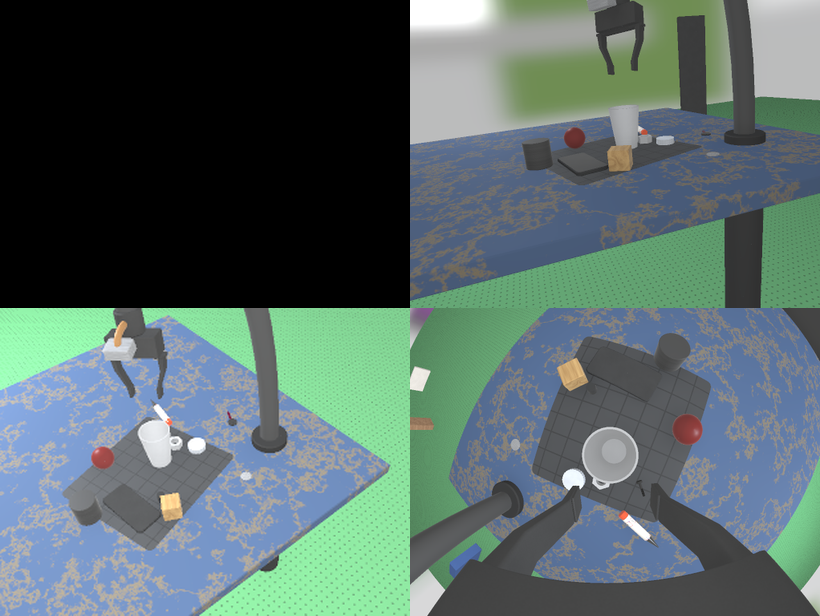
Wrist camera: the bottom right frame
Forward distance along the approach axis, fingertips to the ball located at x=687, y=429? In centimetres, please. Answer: 12.9 centimetres
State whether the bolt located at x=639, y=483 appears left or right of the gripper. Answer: right
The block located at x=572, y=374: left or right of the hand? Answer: left
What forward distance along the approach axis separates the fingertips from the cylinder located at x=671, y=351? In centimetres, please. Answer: 14.5 centimetres
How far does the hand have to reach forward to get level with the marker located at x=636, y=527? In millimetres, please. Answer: 144 millimetres
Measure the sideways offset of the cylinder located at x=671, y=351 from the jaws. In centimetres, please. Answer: right 9.8 centimetres
